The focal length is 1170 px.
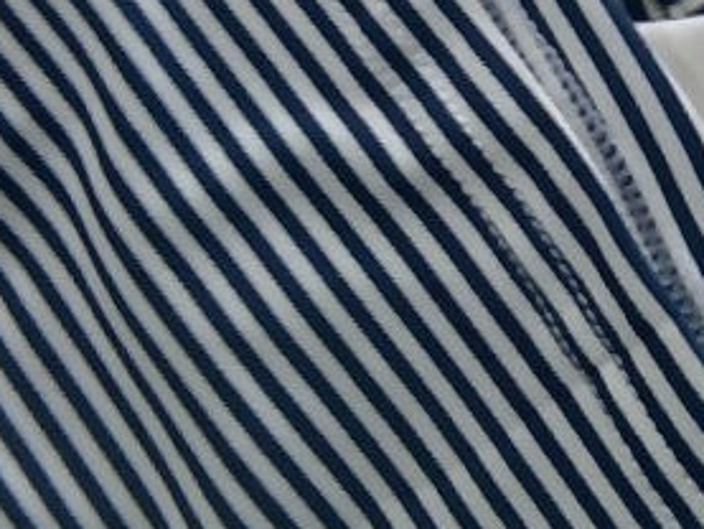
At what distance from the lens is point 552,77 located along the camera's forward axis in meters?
0.20

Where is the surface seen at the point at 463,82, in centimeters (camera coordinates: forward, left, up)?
(19.6, -1.9, 3.1)

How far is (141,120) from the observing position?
205mm

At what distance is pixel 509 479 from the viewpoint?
7.65 inches

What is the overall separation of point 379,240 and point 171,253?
0.115 feet

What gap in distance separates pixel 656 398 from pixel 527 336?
23 millimetres

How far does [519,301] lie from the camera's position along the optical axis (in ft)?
0.63

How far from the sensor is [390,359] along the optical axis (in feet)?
0.64

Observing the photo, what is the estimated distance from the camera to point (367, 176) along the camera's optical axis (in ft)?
0.65

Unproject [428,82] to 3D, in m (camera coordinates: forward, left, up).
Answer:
(0.198, -0.013, 0.031)

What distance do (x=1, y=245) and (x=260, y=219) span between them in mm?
48

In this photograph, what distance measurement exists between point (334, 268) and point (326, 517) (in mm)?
42

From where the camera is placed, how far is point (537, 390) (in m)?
0.19

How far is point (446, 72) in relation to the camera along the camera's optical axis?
7.77 inches

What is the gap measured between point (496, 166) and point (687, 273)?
0.119 feet

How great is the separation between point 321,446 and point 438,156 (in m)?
0.05

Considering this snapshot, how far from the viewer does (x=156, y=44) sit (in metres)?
0.21

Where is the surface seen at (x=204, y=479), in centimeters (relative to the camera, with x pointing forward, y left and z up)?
(20.1, 2.4, -3.6)
